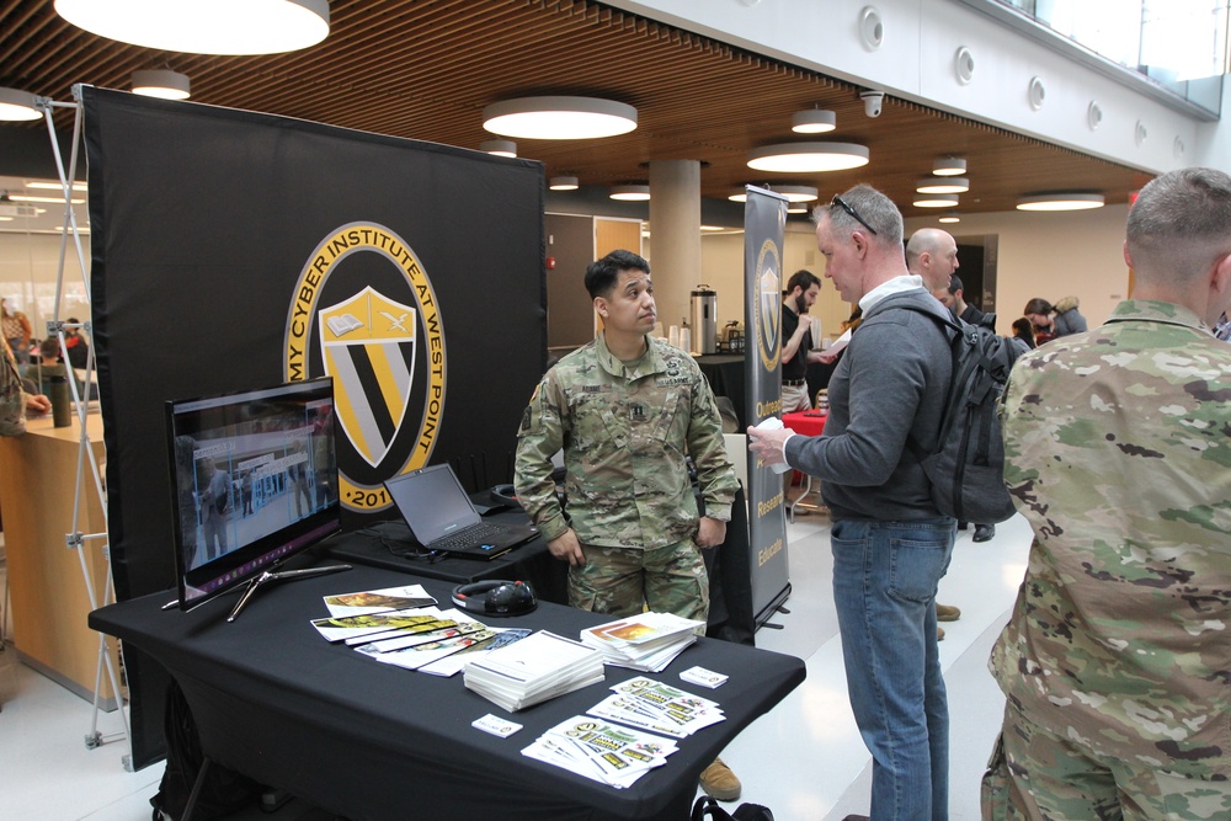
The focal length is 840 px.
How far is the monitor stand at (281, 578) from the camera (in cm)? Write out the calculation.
Edges: (226, 620), (350, 565)
Physical size ~ 36.0 cm
Apparent size = sqrt((350 - 226)**2 + (620 - 565)**2) = 136 px
Distance = focal length * physical size / apparent size = 840 * 36.0 / 136 = 222.4 cm
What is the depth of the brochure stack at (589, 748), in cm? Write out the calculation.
Edges: (521, 752), (677, 748)
Physical size ~ 25.7 cm
Apparent size = sqrt((677 - 521)**2 + (752 - 748)**2) = 156 px
Distance = focal length * physical size / apparent size = 840 * 25.7 / 156 = 138.4 cm
